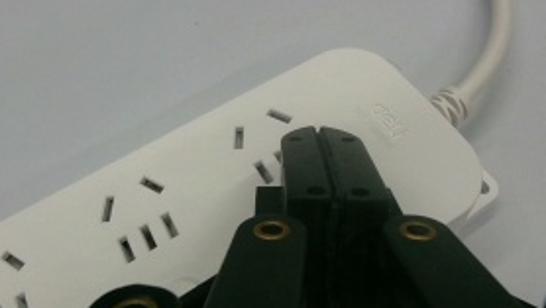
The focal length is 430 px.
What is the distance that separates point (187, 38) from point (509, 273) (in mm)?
164

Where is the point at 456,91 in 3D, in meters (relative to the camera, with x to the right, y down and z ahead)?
(0.062, -0.021, 0.143)

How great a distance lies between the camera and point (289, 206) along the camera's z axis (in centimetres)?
8.2

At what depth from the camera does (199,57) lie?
7.74 inches

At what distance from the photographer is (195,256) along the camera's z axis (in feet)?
0.373

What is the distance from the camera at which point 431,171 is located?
4.59 inches

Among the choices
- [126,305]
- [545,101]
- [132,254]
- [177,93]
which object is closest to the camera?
[126,305]

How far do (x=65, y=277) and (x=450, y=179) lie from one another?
10.8 centimetres

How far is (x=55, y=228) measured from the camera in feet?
0.406

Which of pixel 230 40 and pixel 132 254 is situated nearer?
pixel 132 254

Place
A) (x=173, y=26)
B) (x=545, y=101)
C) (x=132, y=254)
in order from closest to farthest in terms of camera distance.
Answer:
1. (x=132, y=254)
2. (x=545, y=101)
3. (x=173, y=26)

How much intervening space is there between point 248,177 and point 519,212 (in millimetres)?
91

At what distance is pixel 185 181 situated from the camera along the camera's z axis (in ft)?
0.417

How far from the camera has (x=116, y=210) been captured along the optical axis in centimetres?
12.5

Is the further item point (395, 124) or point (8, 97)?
point (8, 97)

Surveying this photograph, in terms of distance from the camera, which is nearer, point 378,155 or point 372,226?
point 372,226

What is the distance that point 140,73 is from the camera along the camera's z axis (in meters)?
0.196

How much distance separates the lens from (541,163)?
146mm

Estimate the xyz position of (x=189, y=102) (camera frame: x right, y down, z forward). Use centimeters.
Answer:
(-3.5, -2.1, 18.3)

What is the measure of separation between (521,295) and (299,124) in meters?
0.085

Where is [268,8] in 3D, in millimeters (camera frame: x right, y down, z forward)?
(-2, -69, 208)

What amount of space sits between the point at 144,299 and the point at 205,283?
0.014m
